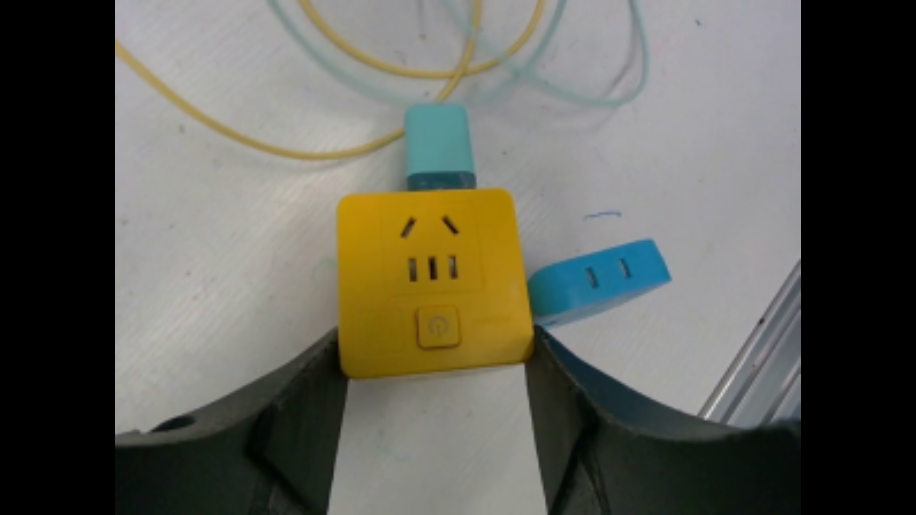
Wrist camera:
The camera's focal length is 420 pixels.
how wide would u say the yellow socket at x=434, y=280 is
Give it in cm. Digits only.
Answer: 5.9
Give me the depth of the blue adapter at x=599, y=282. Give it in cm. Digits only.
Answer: 13.9
